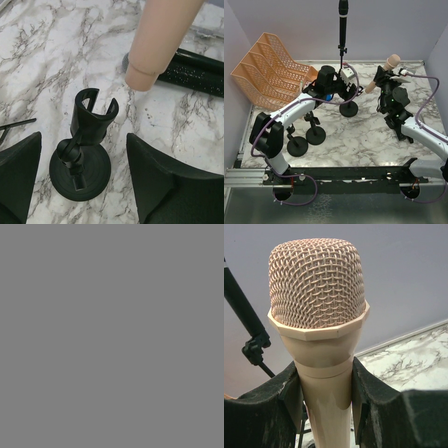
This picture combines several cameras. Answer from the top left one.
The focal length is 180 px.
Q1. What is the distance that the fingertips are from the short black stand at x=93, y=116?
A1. 1.8 centimetres

